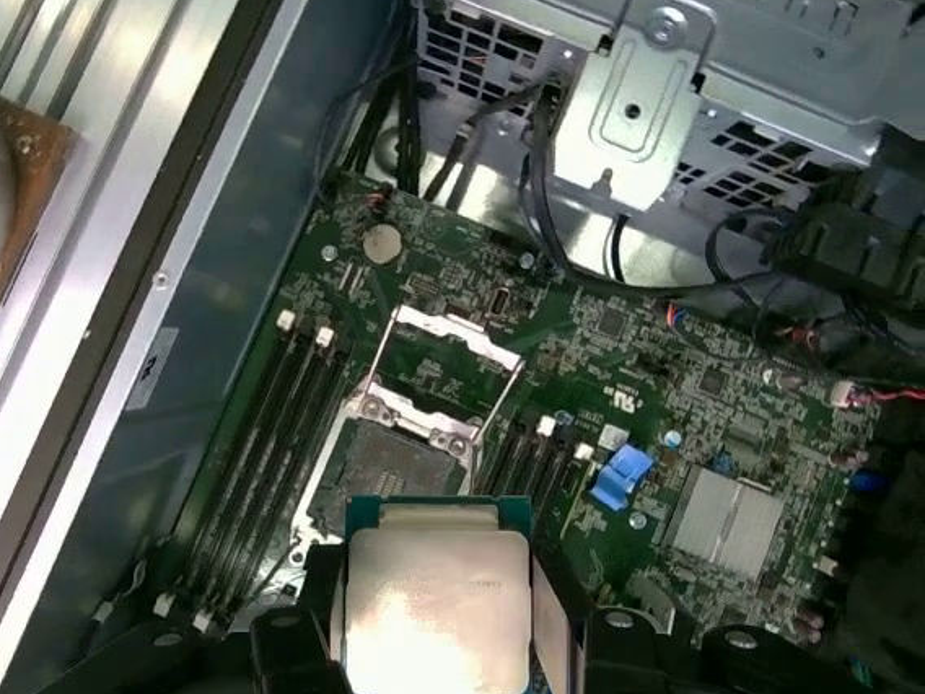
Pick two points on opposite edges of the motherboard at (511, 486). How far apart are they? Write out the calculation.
True span ≈ 30.2 cm
Opposite edges: (239, 376), (803, 605)
Span in pixels = √((803 - 239)² + (605 - 376)²) = 609 px
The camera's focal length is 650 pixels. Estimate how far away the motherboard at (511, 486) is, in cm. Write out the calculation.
Distance = focal length · true span / span in pixels = 650 · 30.2 / 609 = 32.2 cm
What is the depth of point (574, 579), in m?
0.132
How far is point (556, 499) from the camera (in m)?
0.317
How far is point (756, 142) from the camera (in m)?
0.270
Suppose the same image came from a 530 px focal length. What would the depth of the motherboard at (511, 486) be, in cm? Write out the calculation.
Distance = focal length · true span / span in pixels = 530 · 30.2 / 609 = 26.3 cm
